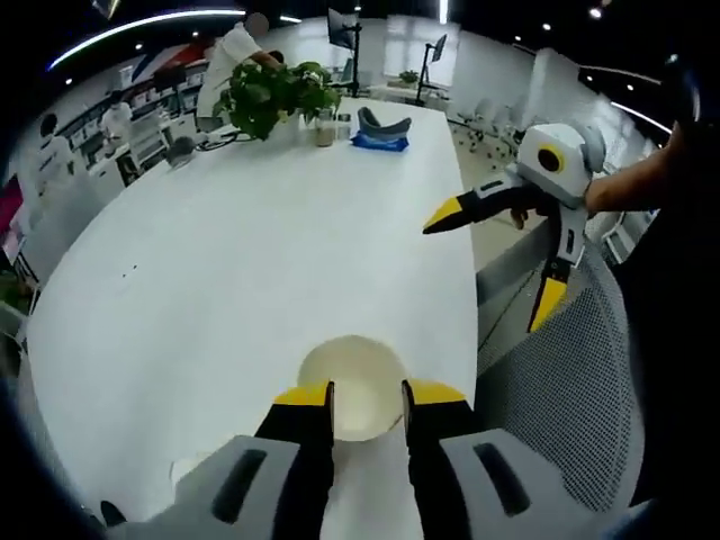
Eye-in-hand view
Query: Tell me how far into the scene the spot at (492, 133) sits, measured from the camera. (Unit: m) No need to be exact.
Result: 3.08 m
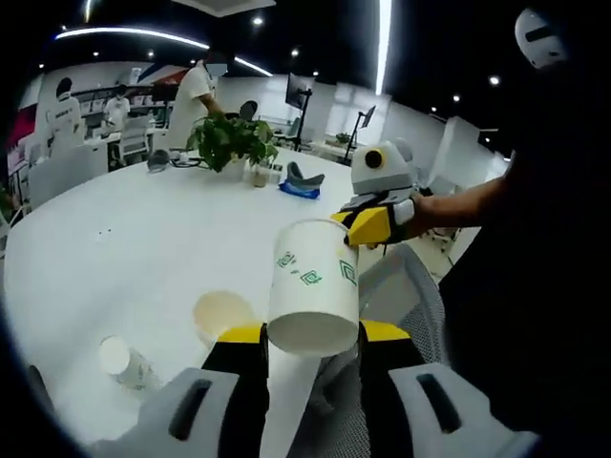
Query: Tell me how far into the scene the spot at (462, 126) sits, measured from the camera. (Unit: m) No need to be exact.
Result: 3.08 m
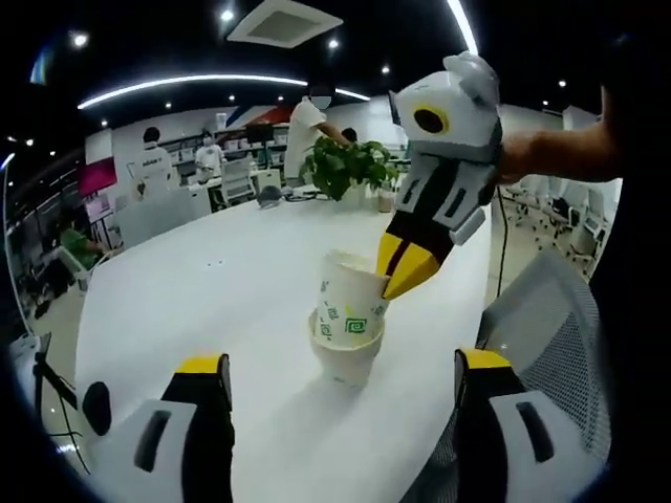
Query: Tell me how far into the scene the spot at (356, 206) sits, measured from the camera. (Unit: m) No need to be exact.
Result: 0.91 m
